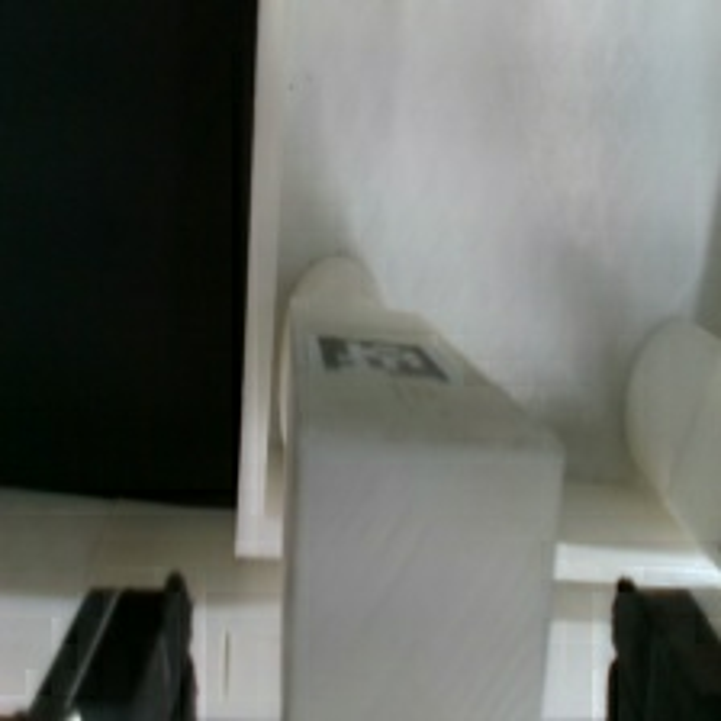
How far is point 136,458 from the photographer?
0.495 ft

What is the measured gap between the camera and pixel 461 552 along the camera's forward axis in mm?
62

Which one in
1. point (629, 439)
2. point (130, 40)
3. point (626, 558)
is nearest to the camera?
point (130, 40)

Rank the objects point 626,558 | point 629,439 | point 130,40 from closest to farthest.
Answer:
point 130,40, point 626,558, point 629,439

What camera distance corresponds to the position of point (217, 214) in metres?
0.142

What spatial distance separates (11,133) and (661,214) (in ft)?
0.616

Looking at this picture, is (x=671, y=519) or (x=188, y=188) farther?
(x=671, y=519)

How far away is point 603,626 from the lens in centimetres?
15.4

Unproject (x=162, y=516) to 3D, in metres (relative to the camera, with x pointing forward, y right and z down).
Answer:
(0.147, -0.058, 0.026)

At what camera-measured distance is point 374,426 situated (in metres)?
0.060

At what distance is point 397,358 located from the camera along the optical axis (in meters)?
0.088

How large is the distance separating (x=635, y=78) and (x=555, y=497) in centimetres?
12.1

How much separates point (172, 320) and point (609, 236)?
0.134 meters

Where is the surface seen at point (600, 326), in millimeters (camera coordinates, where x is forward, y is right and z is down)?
(166, 76, -5)

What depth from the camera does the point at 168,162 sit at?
138 mm

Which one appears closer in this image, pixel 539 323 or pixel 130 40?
pixel 130 40

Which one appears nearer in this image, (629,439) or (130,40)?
(130,40)

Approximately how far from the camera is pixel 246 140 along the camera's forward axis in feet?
0.461

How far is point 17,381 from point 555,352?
16.0 centimetres

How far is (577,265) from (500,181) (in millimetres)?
31

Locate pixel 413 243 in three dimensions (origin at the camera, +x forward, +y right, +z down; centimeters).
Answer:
(15.1, 1.4, -1.9)

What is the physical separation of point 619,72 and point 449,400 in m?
0.113

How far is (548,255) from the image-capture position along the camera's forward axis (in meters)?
0.159
